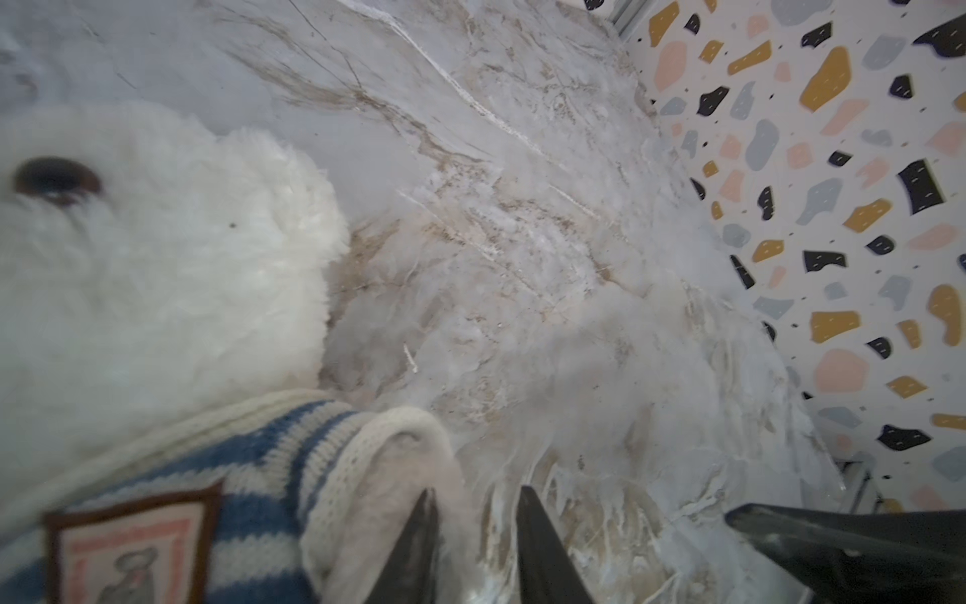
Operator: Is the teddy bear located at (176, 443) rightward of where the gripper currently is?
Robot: nope
